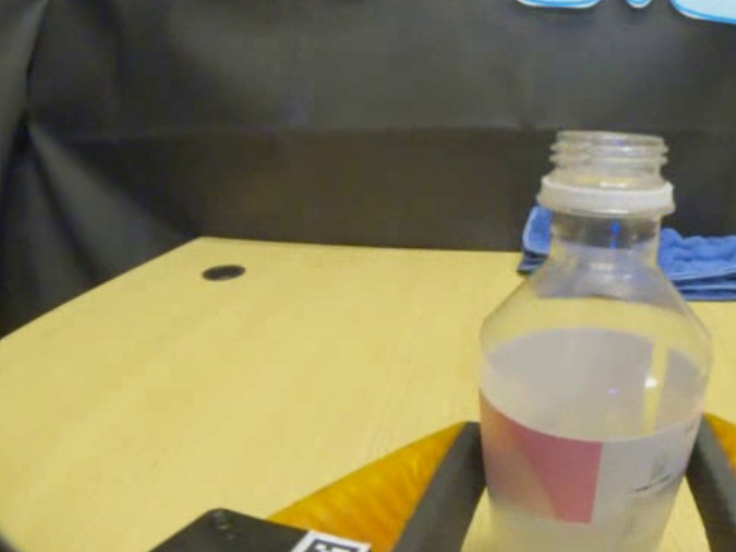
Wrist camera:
Q: distance between the spot at pixel 724,149 and the spot at pixel 304,62? Use meters. Answer: 0.594 m
Find the distance between the spot at pixel 393,420 and the camera. Use meters. Answer: 0.311 m
Of the spot at pixel 724,149 and the spot at pixel 304,62, which sits deeper in the scene? Answer: The spot at pixel 304,62
How much distance separates the camera from the spot at pixel 343,521? Use meters. Answer: 0.102 m
Is the spot at pixel 602,325 in excess of 0.17 m from the lens? Write 1 for yes and 0 for no. Answer: 0
In terms of distance from the camera, does the spot at pixel 408,509 exceed the spot at pixel 274,30? Write 1 for yes and 0 for no. Answer: 0
Measure the straight-line distance from the spot at pixel 602,325 to the spot at pixel 274,30. Use meters. Answer: 0.686 m
